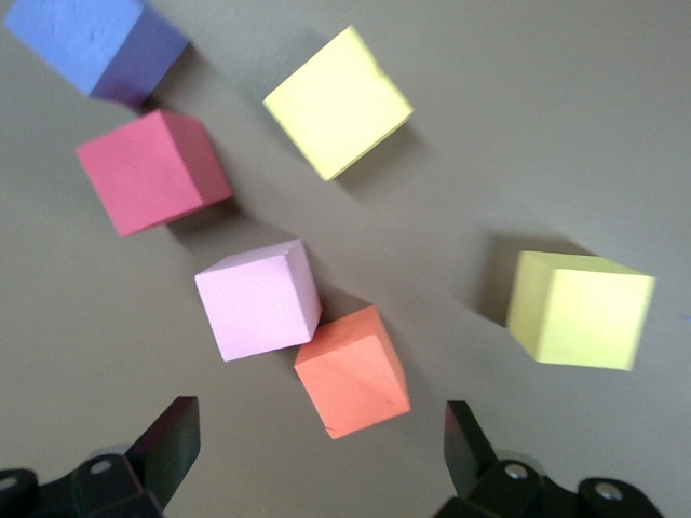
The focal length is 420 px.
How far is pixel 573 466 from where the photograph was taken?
0.355m

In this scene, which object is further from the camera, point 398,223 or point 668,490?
point 668,490

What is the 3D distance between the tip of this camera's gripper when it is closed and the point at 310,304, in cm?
13.4

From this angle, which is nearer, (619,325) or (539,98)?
(619,325)

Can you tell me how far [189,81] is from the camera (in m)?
0.295

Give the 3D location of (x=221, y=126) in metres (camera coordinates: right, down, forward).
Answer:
(-0.092, -0.099, 0.301)

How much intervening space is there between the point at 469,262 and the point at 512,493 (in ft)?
0.769

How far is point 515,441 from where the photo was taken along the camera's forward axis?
352 mm

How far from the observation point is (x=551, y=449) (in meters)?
0.352

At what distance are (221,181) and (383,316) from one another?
0.520 ft

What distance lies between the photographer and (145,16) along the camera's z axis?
0.236 metres

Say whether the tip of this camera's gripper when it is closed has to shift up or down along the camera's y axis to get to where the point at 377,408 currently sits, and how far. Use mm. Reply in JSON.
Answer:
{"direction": "down", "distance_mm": 36}

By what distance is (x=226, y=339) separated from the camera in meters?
0.268

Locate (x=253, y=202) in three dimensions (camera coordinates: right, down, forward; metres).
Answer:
(-0.072, -0.046, 0.313)

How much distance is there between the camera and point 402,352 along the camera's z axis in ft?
1.104

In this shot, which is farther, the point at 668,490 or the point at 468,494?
the point at 668,490

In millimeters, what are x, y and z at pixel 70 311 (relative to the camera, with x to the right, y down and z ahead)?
(-226, 39, 337)

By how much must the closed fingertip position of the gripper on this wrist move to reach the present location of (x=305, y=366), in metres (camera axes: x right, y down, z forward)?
(-0.019, 0.006, 0.112)

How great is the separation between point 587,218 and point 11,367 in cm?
47.9

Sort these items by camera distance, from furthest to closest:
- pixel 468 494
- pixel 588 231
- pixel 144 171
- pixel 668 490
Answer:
pixel 668 490, pixel 588 231, pixel 144 171, pixel 468 494

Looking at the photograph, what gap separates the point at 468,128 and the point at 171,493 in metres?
0.274

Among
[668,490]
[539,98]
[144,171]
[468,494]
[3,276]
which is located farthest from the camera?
[668,490]

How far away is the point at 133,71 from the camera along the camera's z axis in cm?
26.2

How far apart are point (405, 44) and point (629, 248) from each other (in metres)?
0.222

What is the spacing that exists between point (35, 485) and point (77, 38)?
9.41 inches

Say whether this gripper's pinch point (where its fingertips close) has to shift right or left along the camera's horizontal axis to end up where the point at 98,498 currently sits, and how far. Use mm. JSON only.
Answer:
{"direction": "left", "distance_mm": 46}

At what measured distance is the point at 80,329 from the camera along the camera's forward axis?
1.118ft
